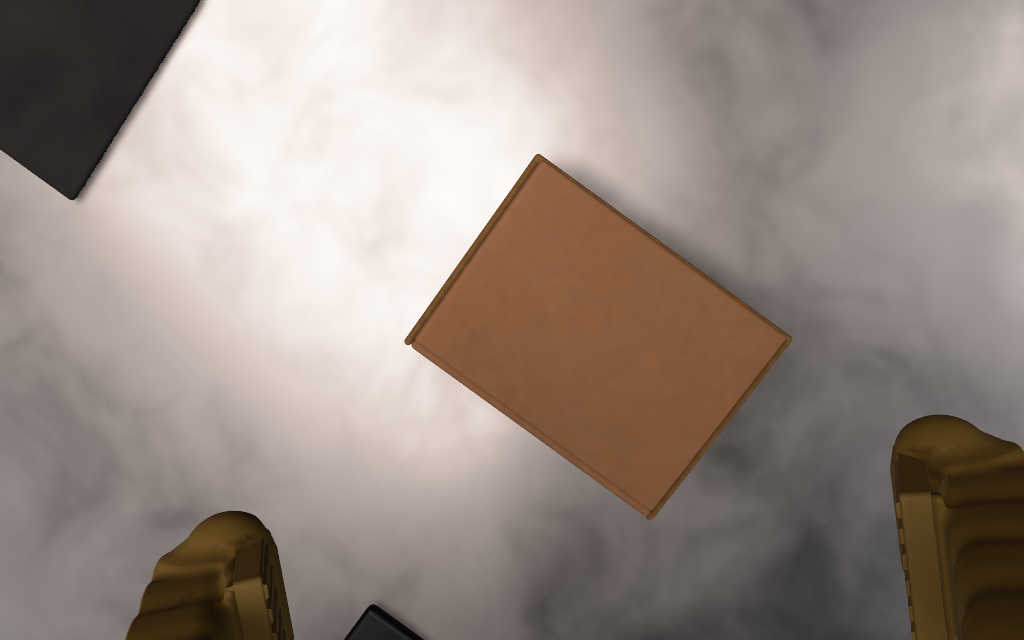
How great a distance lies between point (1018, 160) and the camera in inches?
16.47

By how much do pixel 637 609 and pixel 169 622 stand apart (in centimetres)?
31.5

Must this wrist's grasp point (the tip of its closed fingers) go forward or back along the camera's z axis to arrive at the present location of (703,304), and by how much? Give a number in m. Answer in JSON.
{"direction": "forward", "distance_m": 0.132}

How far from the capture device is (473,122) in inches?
17.13

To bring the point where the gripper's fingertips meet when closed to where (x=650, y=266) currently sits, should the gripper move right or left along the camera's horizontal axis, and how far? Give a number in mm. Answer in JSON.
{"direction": "right", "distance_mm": 35}

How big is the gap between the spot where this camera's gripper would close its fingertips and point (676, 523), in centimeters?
23.5

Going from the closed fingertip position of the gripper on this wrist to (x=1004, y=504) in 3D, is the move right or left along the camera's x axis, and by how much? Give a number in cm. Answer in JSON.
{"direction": "right", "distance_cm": 7.2}

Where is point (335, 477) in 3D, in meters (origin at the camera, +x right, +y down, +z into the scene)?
(-0.085, 0.076, 0.461)

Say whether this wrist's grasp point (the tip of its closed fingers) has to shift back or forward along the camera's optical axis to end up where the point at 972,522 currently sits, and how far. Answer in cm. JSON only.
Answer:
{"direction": "back", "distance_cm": 6.0}

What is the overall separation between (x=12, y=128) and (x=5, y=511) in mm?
188

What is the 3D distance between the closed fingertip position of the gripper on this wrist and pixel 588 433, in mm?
143

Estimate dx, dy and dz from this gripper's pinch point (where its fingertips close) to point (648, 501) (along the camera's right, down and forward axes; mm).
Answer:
(36, 17, 143)

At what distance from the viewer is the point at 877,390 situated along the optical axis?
435 mm

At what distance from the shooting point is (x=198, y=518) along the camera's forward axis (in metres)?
0.47

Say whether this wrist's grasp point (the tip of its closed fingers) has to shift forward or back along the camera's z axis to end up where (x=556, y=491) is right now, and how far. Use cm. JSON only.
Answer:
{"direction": "forward", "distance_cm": 22.6}

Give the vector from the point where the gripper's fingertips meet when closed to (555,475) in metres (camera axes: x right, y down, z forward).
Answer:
(0.004, 0.020, 0.225)

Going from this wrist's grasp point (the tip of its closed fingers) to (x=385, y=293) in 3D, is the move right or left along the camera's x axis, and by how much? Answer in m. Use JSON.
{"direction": "left", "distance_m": 0.076}

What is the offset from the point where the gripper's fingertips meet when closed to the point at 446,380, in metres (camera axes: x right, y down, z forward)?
(-0.047, -0.025, 0.224)

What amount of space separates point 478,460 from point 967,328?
0.754 ft

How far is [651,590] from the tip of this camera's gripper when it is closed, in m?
0.24
